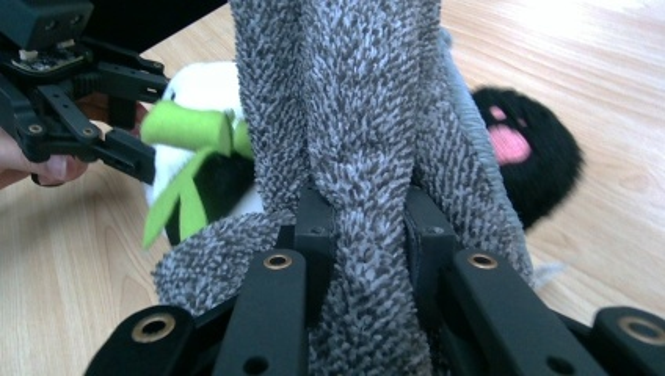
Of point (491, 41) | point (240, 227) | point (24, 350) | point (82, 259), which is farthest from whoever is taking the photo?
point (491, 41)

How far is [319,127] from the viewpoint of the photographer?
8.6cm

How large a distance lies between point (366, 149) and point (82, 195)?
32.8cm

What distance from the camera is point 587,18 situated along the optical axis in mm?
292

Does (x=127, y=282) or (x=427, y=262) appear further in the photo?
(x=127, y=282)

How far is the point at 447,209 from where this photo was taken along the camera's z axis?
0.294 feet

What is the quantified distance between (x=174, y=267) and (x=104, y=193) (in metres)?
0.269

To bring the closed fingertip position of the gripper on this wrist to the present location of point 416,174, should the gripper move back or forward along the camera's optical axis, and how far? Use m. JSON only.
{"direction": "back", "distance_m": 0.019}

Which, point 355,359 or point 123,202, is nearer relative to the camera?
point 355,359

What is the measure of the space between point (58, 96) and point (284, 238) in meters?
0.185

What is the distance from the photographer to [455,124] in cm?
9.0

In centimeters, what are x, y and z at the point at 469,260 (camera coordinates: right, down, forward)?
(2.9, 1.5, 7.1)

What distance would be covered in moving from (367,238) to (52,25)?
22.7cm

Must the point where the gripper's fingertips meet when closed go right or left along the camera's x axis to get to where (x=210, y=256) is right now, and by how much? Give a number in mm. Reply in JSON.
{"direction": "left", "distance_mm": 41}

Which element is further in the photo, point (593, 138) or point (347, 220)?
point (593, 138)

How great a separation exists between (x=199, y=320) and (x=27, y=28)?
21.6 centimetres

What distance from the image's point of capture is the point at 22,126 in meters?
0.172

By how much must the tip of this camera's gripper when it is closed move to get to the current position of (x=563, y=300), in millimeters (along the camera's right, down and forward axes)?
(109, 51, 59)

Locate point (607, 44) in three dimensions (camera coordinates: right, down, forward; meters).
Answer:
(0.218, -0.113, 0.268)

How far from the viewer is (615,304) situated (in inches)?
6.52

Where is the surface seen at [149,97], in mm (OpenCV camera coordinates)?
(-130, -64, 243)

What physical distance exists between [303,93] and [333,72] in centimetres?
1.5

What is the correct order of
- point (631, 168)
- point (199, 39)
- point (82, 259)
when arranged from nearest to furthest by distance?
point (631, 168) → point (82, 259) → point (199, 39)

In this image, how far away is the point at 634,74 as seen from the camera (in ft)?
0.803

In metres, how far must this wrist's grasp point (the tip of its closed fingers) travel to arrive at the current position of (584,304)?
0.140

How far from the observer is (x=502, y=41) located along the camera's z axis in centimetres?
29.9

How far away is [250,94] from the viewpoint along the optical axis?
0.096 meters
